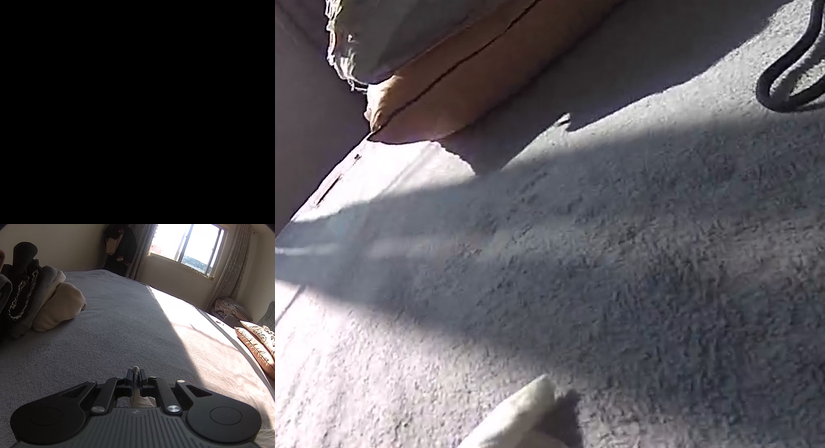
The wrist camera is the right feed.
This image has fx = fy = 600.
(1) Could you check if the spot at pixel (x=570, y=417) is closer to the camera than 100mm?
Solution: No.
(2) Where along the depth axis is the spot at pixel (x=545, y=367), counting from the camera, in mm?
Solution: 219mm.
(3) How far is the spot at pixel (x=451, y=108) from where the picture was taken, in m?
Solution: 0.561m.
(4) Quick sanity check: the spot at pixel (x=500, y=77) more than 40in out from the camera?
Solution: No.
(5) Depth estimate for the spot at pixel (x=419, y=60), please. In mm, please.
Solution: 525mm.
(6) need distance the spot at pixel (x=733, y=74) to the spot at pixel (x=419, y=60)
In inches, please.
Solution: 12.6in.
